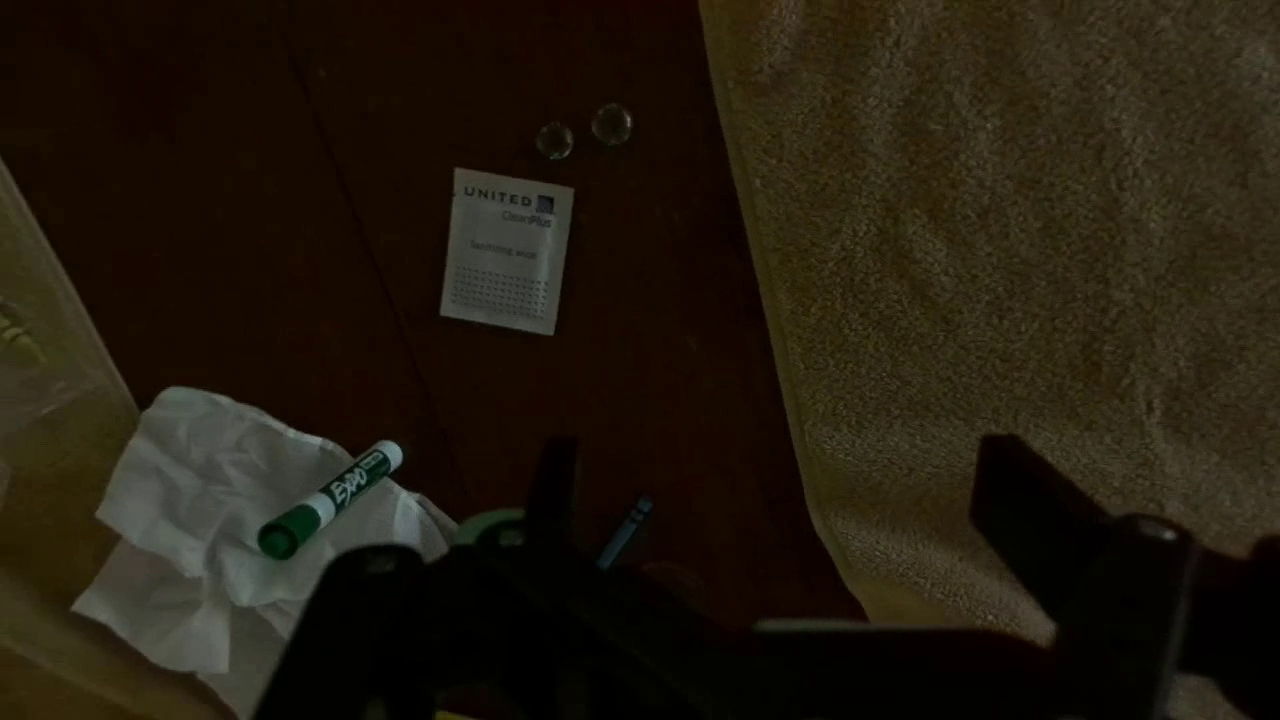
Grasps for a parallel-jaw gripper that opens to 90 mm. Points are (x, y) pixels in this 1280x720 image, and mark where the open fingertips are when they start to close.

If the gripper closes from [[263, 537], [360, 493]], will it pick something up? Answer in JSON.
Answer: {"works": true}

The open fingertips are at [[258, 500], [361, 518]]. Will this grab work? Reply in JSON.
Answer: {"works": true}

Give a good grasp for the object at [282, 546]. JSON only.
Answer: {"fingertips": [[283, 481], [339, 546]]}

